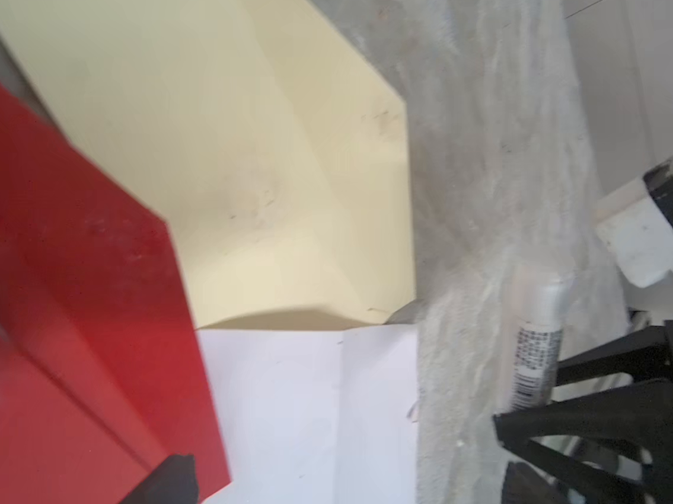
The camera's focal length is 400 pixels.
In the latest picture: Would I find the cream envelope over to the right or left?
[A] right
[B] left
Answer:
[B]
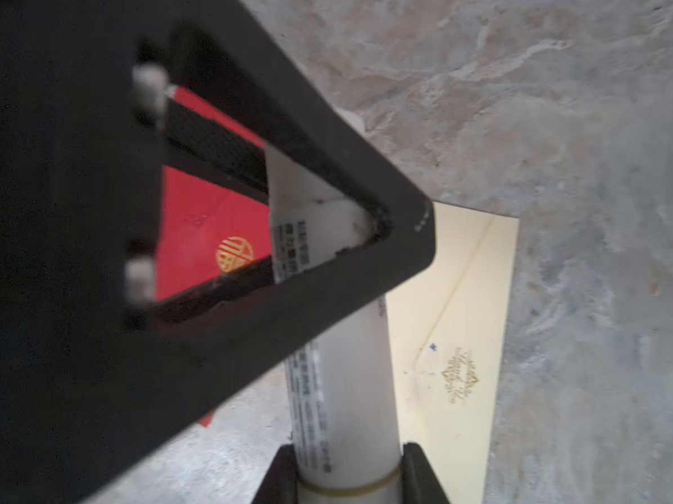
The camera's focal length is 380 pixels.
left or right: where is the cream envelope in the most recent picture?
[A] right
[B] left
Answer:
[A]
